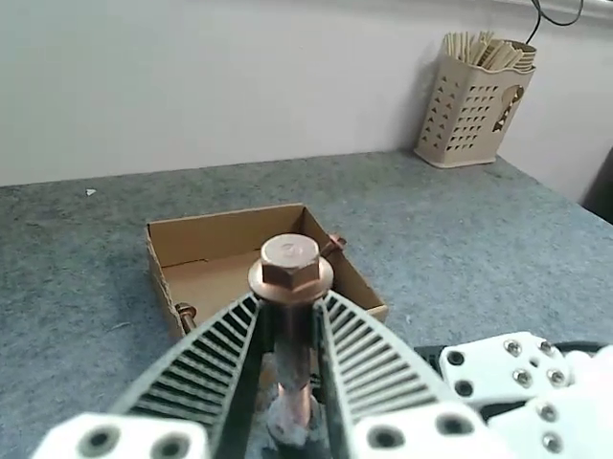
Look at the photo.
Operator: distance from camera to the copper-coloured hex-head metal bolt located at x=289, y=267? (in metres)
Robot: 0.104 m
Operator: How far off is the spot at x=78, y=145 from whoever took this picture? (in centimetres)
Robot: 45.8 cm
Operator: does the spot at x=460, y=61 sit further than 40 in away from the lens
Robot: no
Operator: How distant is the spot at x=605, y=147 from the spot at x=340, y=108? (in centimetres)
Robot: 70.7 cm
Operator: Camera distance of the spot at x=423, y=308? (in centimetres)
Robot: 40.6 cm
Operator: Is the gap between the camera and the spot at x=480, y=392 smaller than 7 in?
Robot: yes
